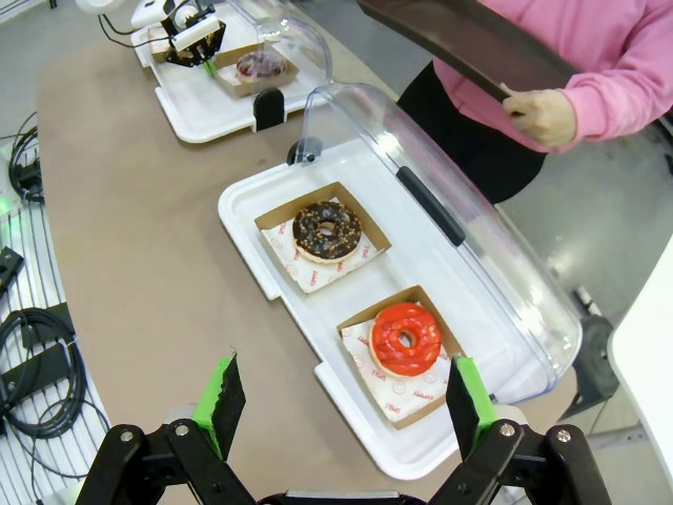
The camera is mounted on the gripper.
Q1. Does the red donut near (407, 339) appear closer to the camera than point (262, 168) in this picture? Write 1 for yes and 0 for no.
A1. 1

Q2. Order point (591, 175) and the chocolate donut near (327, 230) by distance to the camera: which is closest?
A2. the chocolate donut near (327, 230)

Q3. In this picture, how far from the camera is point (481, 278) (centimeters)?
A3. roughly 34.1 cm

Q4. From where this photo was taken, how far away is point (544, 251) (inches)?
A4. roughly 70.2 in

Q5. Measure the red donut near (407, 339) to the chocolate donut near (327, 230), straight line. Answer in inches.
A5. roughly 6.9 in

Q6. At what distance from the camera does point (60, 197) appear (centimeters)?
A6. roughly 49.7 cm

